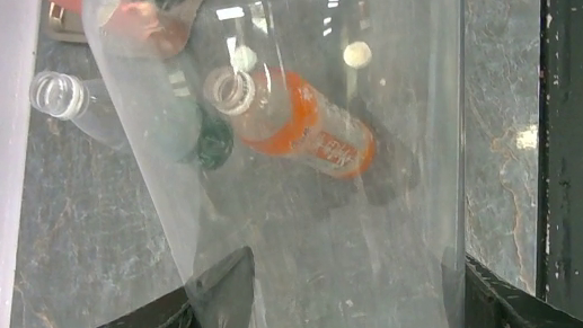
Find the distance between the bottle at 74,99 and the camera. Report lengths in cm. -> 31.3
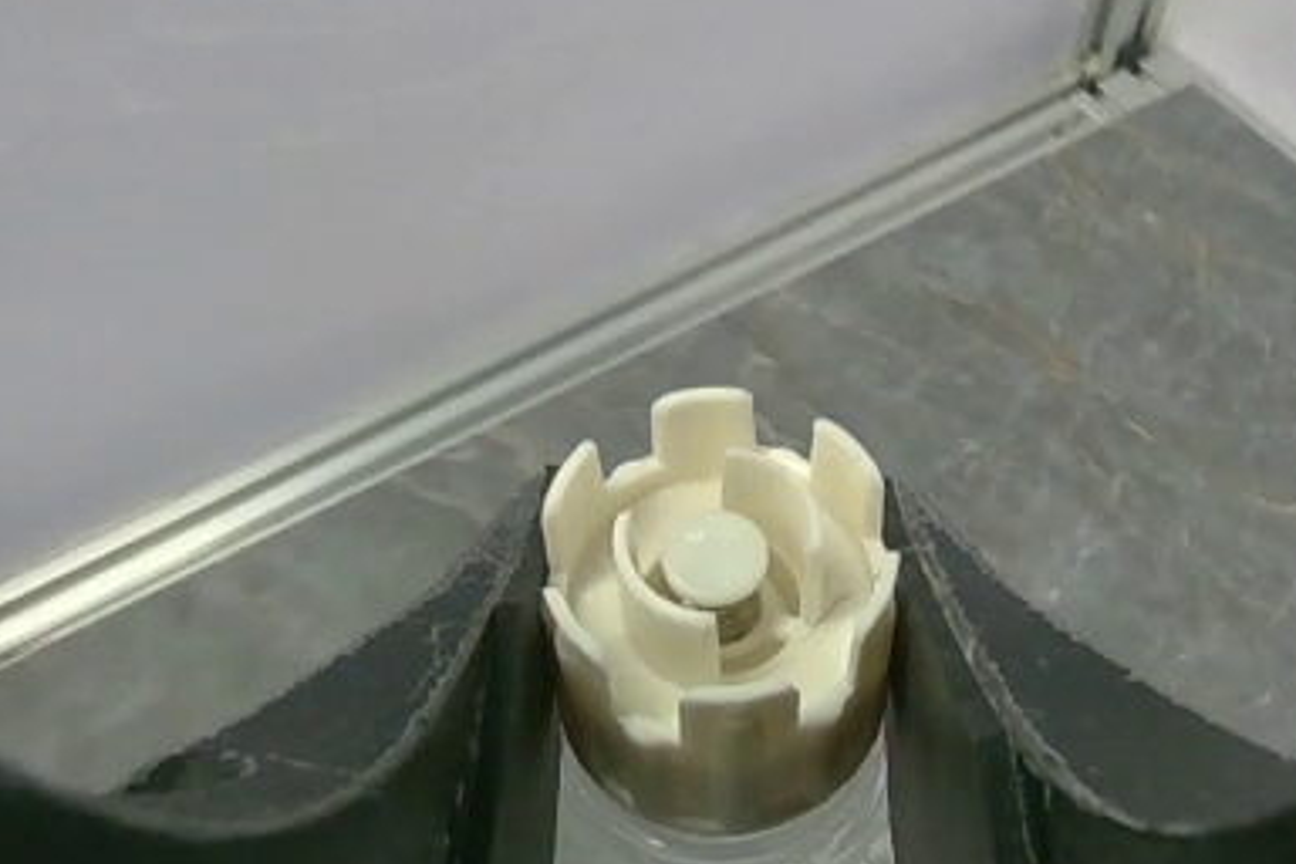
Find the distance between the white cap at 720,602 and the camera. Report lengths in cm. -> 11.1
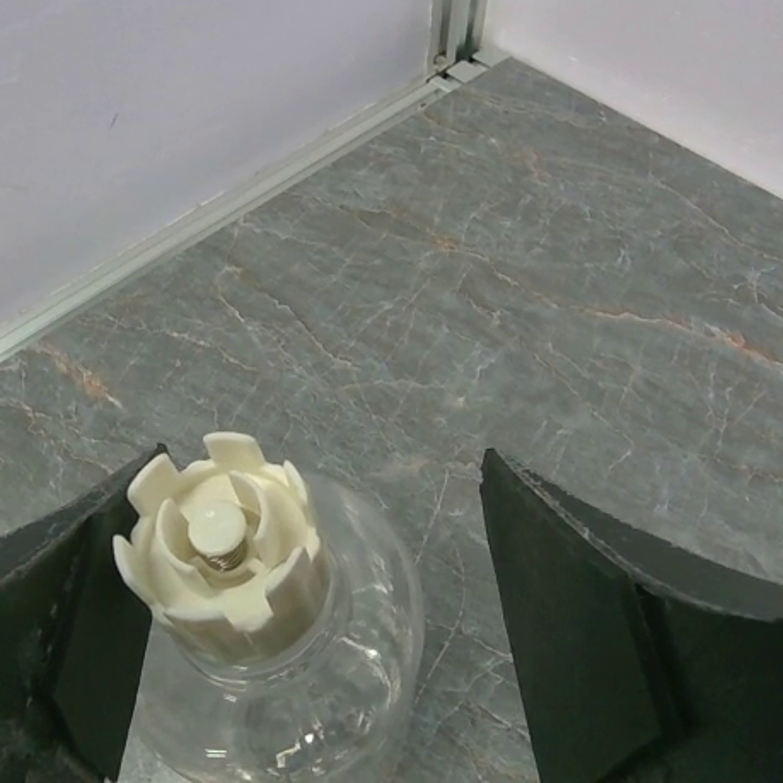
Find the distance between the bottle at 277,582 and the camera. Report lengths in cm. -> 10.8
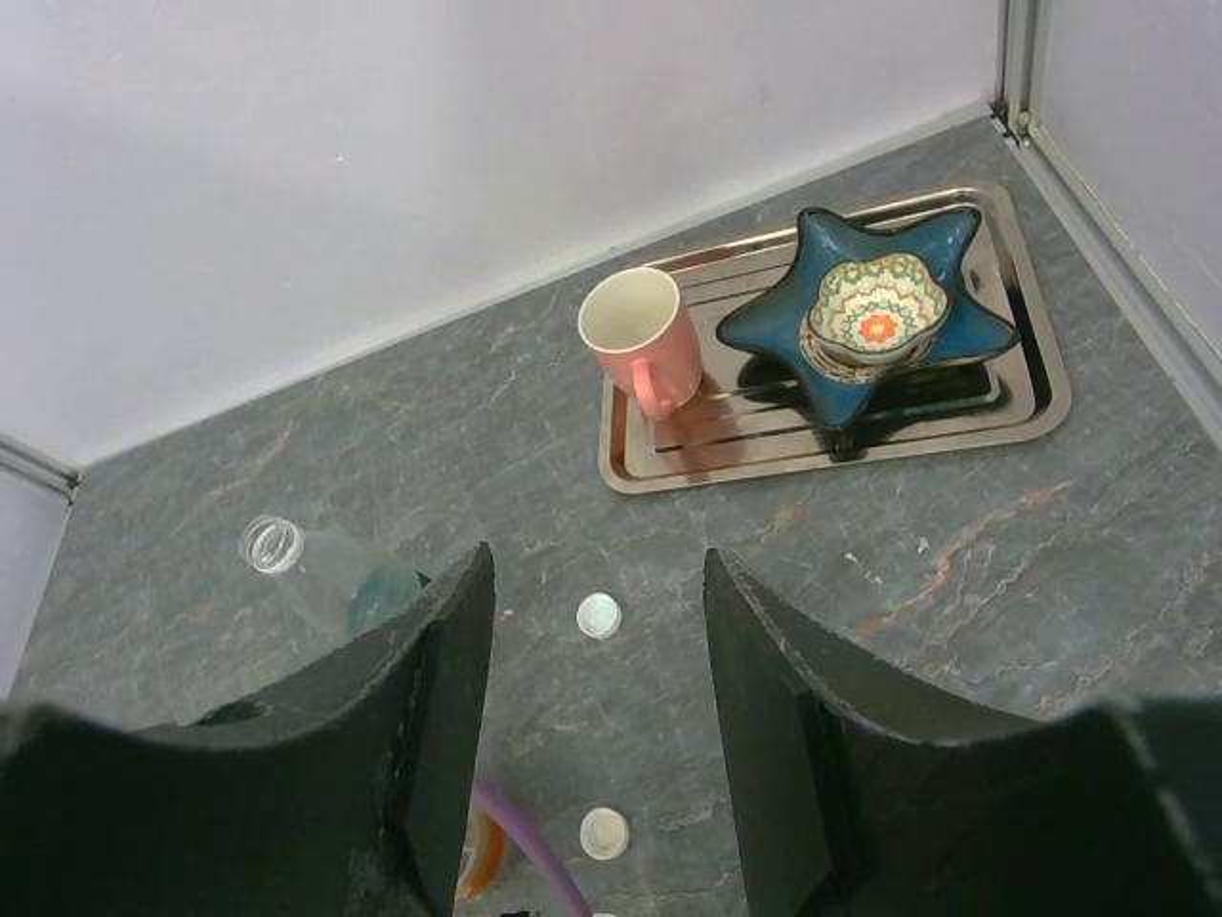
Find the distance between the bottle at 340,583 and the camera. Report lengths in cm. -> 44.8
